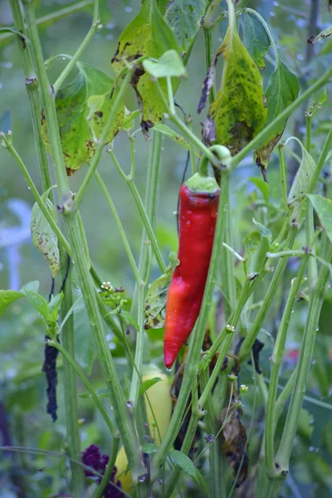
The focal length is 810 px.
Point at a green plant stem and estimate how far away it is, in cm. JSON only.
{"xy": [195, 345], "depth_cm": 49.3}
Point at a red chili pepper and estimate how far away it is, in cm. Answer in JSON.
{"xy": [190, 261], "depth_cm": 50.8}
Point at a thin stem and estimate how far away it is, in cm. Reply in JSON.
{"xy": [71, 391], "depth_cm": 59.1}
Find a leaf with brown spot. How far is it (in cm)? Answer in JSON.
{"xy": [238, 95], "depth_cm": 50.5}
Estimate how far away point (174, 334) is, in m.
0.52
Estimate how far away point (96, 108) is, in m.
0.49
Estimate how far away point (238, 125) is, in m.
0.51
